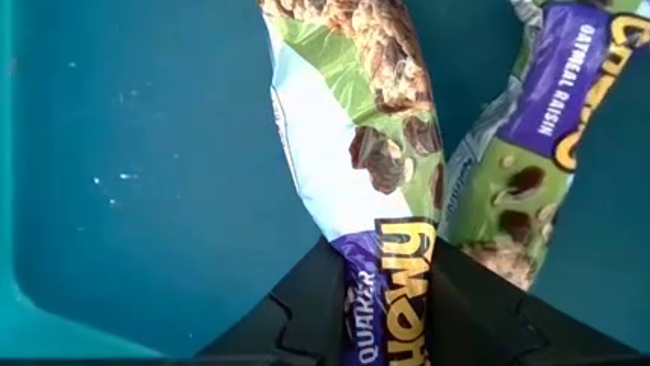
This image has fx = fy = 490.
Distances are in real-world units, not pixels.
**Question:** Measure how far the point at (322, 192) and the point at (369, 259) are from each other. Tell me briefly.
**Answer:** Around 1.4 cm, point to point.

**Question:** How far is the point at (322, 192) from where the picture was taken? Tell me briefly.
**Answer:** Looks like 8.6 cm.

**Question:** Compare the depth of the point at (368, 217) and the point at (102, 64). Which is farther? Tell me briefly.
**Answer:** The point at (102, 64) is the more distant one.

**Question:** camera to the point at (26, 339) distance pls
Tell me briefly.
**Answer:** Roughly 18.1 cm from the viewpoint.

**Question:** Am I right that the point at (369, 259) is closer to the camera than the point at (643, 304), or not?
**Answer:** Yes.

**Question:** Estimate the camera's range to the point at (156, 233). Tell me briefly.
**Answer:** Maybe 17.0 cm.

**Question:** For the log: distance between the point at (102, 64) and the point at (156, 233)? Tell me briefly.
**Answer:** Around 5.9 cm.

